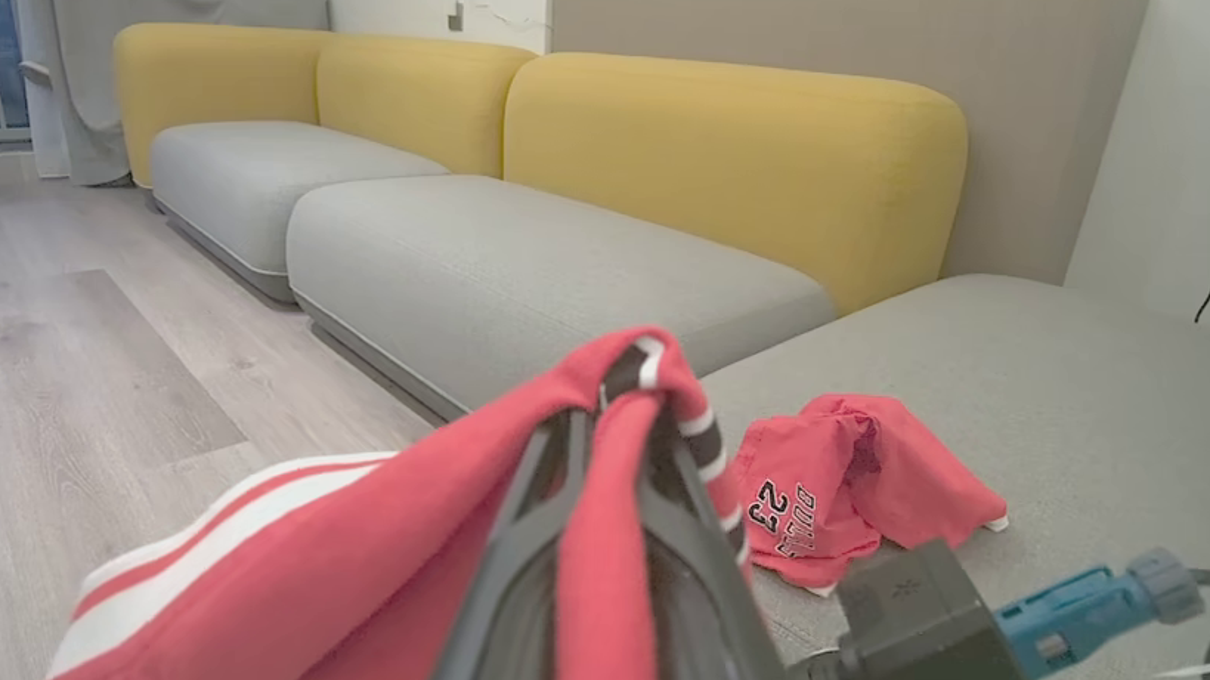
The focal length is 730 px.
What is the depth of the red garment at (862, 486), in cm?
52.3
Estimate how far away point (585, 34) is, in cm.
207.7
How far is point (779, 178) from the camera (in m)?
1.376
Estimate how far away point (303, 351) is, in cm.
160.2
